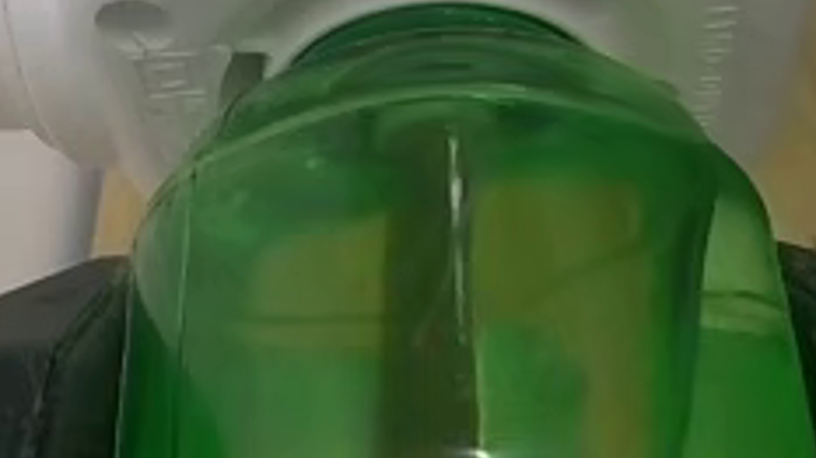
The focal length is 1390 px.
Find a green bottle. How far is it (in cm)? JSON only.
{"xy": [464, 424], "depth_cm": 6.7}
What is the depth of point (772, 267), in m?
0.079
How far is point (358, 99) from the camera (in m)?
0.076
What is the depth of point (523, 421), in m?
0.067
